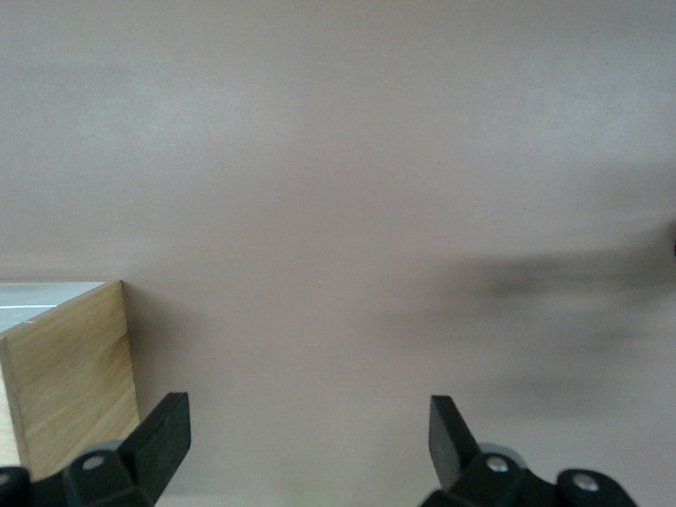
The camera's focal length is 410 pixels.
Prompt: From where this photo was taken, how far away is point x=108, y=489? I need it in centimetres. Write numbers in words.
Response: ten centimetres

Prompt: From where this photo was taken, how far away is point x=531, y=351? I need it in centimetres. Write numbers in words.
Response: fifty-seven centimetres

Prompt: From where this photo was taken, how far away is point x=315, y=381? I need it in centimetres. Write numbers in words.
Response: fifty-eight centimetres

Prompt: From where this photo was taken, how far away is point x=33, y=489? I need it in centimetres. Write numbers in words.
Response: ten centimetres

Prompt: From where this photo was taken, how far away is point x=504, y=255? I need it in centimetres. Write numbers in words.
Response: fifty-four centimetres

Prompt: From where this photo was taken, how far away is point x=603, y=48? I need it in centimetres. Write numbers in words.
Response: forty-nine centimetres

